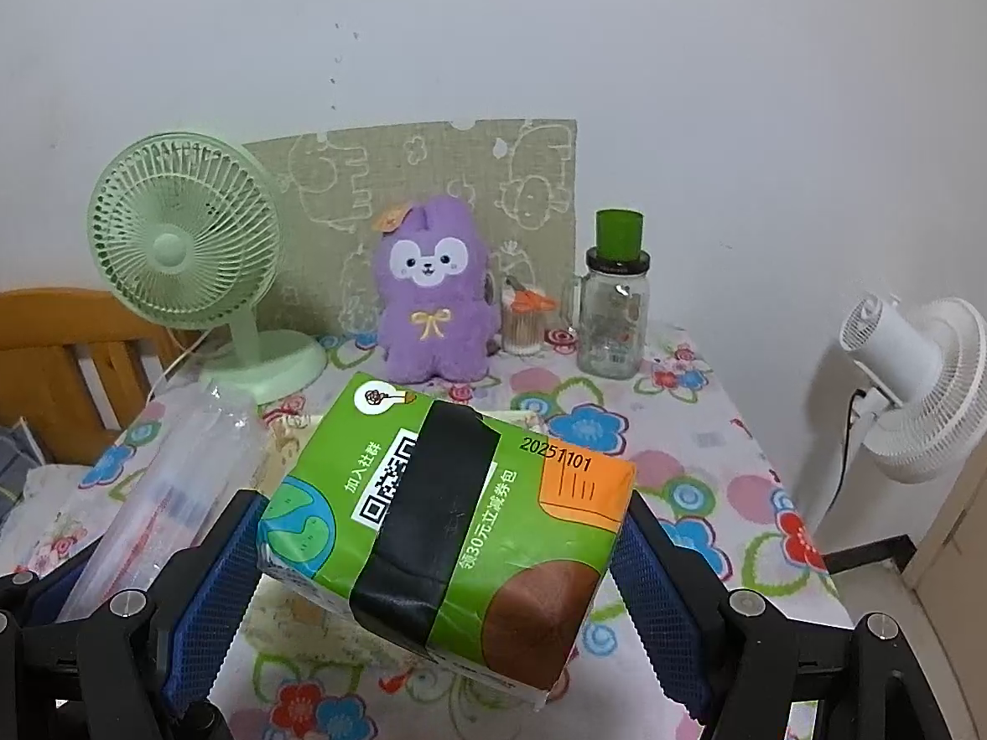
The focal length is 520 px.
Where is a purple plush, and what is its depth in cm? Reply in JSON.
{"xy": [434, 300], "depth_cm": 57.0}
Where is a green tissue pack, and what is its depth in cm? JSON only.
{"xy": [451, 518], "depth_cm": 10.0}
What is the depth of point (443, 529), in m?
0.099
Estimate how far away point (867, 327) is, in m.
0.513
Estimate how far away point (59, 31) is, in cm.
50.8
